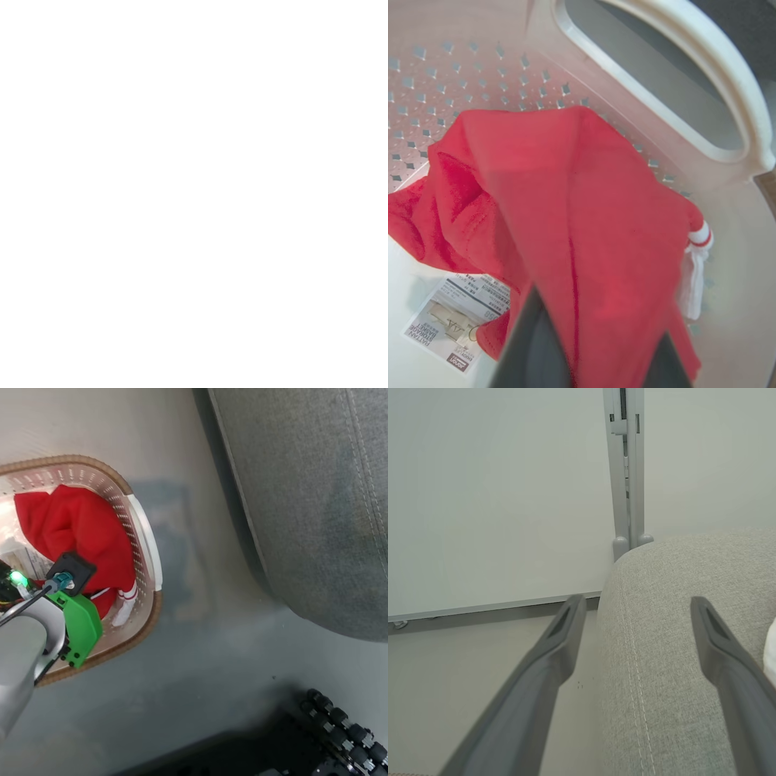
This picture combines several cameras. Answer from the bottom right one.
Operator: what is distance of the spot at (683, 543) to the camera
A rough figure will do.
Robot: I'd estimate 35cm.
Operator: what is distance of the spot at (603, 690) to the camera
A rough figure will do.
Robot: I'd estimate 25cm.
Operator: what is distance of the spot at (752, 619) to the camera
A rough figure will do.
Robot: I'd estimate 20cm.
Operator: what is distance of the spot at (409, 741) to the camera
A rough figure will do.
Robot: I'd estimate 57cm.
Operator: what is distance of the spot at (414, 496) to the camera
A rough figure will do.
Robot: I'd estimate 63cm.
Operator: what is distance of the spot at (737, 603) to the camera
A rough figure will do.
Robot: I'd estimate 22cm.
